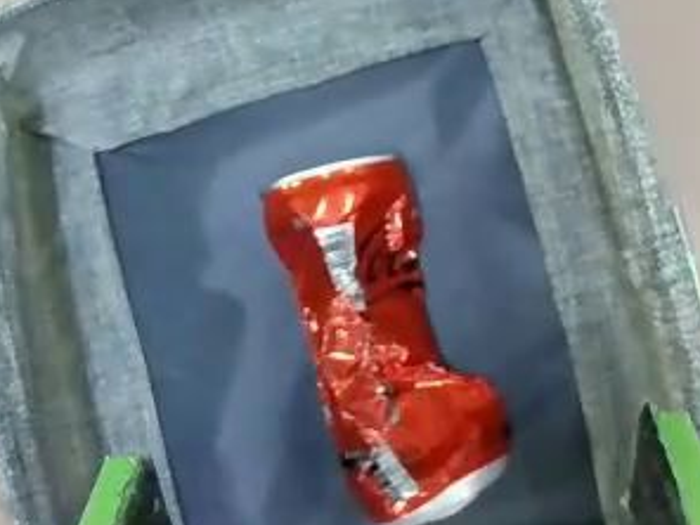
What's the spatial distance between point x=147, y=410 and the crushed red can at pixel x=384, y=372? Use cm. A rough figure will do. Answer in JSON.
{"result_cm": 10}

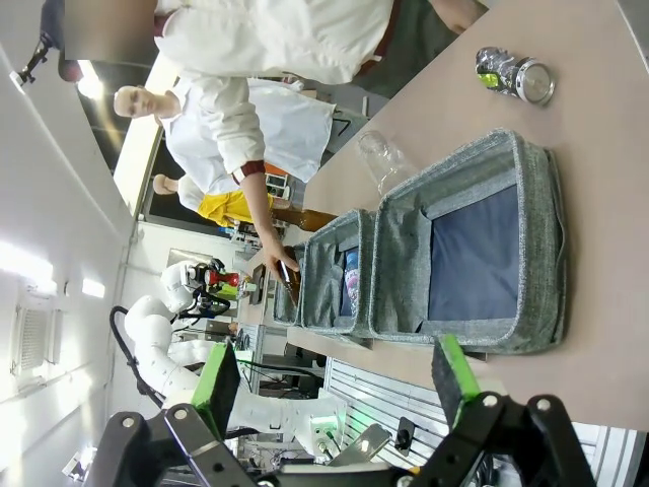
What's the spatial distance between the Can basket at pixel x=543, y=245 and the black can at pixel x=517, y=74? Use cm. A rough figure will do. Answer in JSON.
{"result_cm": 21}

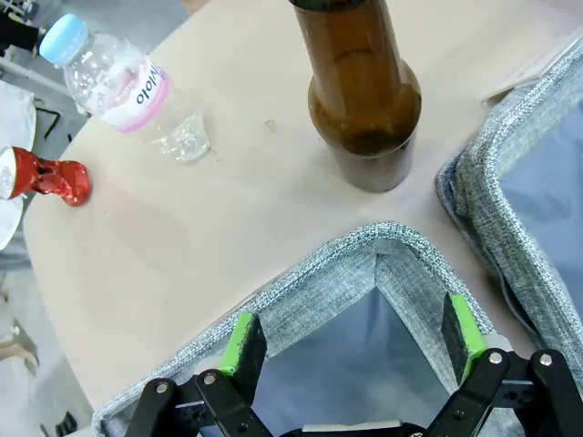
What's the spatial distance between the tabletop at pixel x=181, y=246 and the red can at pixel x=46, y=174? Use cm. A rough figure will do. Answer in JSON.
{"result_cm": 17}

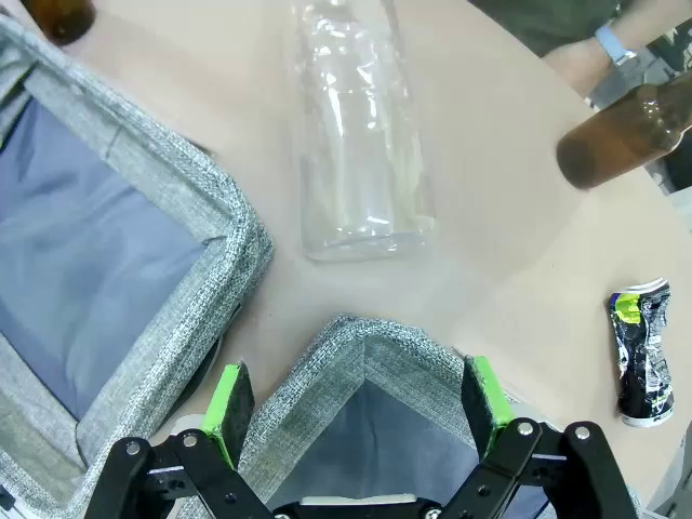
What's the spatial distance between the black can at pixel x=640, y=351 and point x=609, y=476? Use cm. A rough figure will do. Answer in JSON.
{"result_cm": 27}

